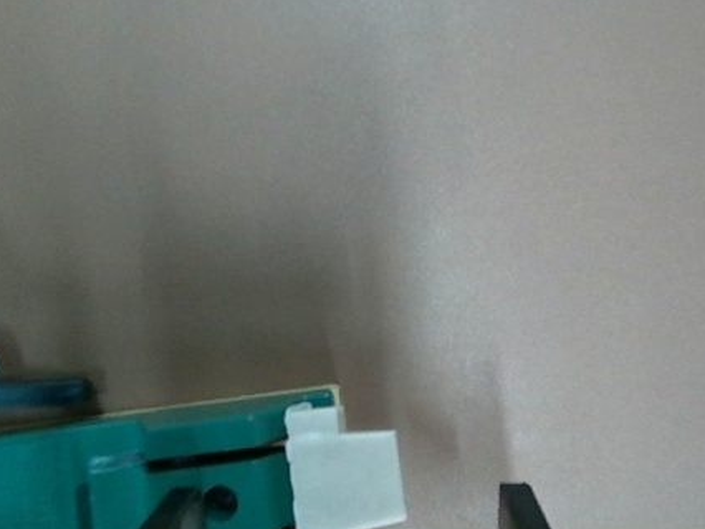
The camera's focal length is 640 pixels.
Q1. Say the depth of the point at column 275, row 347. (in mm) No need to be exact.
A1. Its depth is about 205 mm.

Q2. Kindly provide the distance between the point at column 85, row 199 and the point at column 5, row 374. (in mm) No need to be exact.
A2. It comes to 60 mm.

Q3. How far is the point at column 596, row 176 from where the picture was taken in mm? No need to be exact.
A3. 211 mm.

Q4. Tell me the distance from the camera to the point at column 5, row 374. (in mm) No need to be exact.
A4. About 205 mm.

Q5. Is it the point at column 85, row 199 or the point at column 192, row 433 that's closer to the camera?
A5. Looks like the point at column 192, row 433.

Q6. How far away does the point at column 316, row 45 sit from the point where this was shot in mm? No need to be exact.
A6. The camera is 216 mm from the point at column 316, row 45.

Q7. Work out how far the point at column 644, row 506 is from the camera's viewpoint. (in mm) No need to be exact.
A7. Maybe 199 mm.

